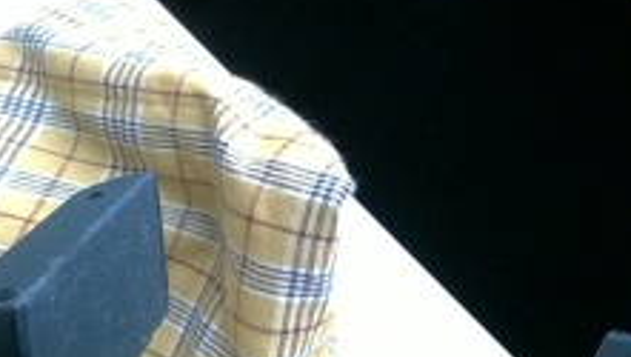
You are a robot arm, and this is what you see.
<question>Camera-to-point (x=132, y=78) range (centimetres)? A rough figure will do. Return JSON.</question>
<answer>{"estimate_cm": 23}</answer>
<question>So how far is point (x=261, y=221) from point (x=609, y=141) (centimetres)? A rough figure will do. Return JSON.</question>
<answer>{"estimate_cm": 103}</answer>
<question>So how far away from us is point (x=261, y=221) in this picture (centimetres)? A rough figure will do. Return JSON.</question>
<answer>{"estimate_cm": 19}</answer>
